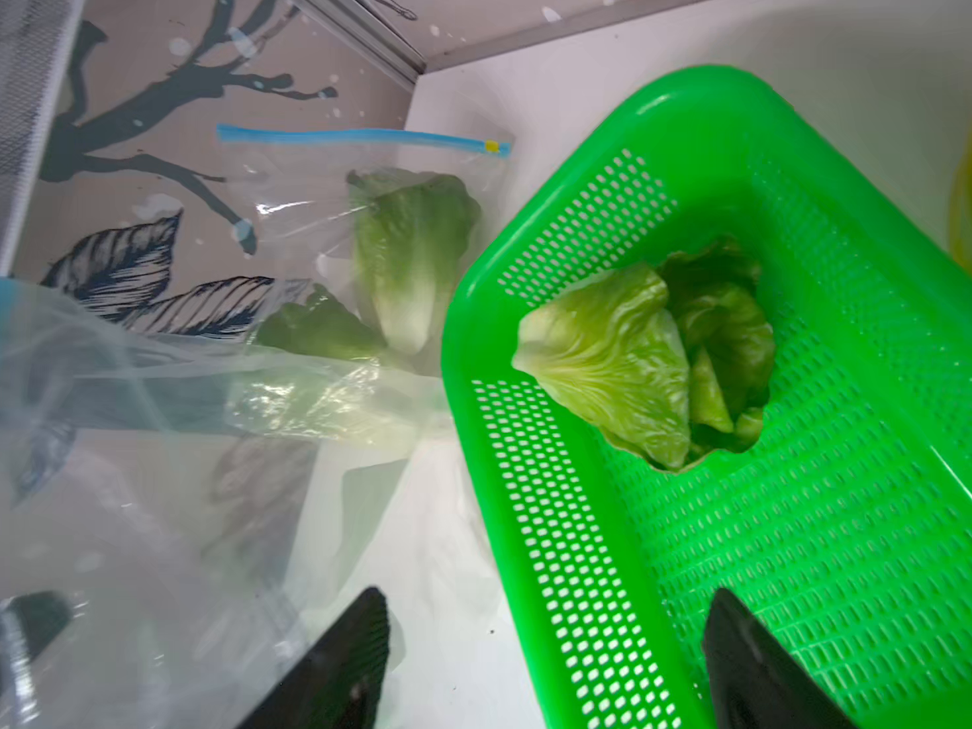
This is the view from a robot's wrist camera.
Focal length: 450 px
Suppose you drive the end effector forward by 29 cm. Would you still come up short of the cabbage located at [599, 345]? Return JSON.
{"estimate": false}
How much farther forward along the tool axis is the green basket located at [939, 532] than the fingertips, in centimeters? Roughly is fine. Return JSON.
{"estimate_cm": 11}
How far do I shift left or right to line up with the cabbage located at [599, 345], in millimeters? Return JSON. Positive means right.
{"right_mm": 30}
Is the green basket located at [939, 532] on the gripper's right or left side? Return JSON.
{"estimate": "right"}
